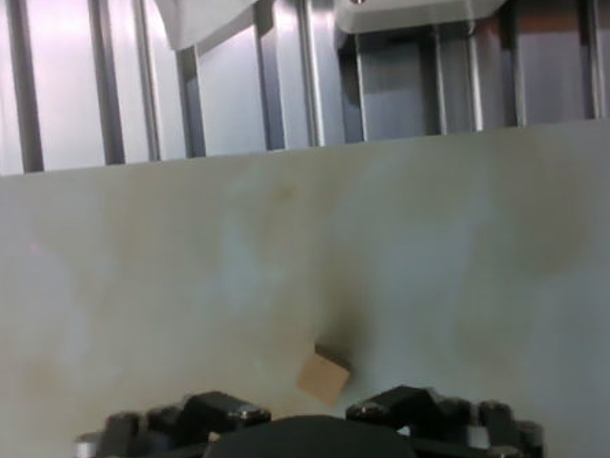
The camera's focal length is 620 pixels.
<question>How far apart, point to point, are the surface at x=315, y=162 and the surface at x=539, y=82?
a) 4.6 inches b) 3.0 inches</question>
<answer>a)</answer>
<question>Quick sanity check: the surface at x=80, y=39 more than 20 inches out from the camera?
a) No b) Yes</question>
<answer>a)</answer>
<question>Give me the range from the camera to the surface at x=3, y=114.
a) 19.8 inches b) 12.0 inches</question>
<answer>b)</answer>
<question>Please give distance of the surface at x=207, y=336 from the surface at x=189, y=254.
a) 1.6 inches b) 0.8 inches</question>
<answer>a)</answer>
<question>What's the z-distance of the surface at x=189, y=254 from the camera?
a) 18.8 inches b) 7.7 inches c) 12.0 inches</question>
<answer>c)</answer>
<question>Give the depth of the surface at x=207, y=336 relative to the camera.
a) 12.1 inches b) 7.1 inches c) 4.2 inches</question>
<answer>a)</answer>
